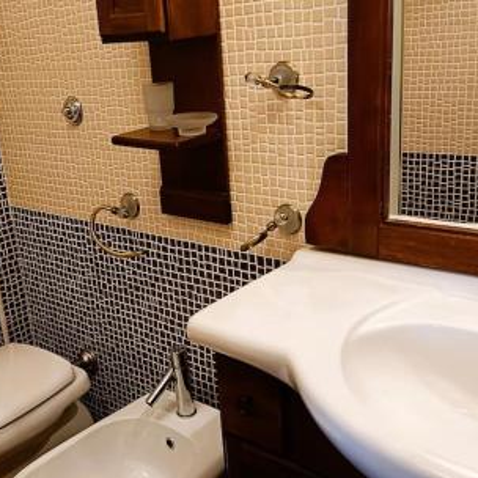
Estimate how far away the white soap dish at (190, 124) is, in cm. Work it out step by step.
Edges: (168, 122), (218, 118)
Actual size ≈ 10.0 cm
Size in the image = √((218 - 168)² + (122 - 118)²) = 50 px
Focal length ≈ 660 px
Distance from the camera = focal length × actual size / size in the image = 660 × 10.0 / 50 = 132.0 cm
